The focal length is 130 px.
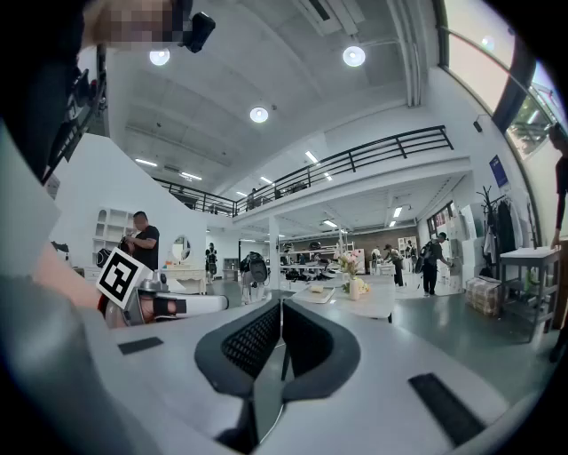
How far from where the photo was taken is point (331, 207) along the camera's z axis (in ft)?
12.76

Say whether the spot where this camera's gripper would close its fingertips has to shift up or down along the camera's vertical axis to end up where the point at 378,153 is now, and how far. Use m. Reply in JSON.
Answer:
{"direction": "up", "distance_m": 1.845}

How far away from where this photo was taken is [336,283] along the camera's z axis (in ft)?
3.90

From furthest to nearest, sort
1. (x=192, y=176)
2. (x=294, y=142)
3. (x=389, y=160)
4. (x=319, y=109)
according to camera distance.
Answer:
(x=192, y=176), (x=294, y=142), (x=319, y=109), (x=389, y=160)

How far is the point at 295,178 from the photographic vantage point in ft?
12.11

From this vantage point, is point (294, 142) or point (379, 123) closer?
point (379, 123)

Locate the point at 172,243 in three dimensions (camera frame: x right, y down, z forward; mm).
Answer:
(-2499, 279, 2490)

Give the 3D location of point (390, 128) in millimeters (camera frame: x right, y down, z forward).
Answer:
(2594, -2485, 2268)

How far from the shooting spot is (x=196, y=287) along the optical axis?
2.71 m

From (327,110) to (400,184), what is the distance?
111.10 inches

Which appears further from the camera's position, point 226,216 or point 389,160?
point 226,216

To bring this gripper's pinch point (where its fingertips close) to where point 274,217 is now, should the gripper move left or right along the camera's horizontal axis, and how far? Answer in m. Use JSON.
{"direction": "left", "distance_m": 0.283}

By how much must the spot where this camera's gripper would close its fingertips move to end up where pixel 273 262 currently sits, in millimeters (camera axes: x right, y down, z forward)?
(-302, 890, 3764)

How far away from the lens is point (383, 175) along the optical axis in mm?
2264

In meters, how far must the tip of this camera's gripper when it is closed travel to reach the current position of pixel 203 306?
0.12

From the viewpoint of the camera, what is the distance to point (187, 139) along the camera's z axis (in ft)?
11.71

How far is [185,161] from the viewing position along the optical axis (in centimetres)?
445.2

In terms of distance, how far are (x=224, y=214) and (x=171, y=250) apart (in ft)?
10.20

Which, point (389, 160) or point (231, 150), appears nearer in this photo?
point (389, 160)

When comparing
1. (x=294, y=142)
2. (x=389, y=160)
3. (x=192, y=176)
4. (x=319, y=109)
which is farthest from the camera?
(x=192, y=176)

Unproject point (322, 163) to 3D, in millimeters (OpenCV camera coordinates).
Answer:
(1042, -1835, 3350)

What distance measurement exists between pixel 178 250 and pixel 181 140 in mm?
3990

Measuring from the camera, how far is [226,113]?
3.00 m

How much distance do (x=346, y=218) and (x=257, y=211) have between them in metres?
3.30

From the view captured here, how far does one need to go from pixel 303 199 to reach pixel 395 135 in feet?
9.14

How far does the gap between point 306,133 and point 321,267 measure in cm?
394.4

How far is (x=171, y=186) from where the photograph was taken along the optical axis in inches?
151.83
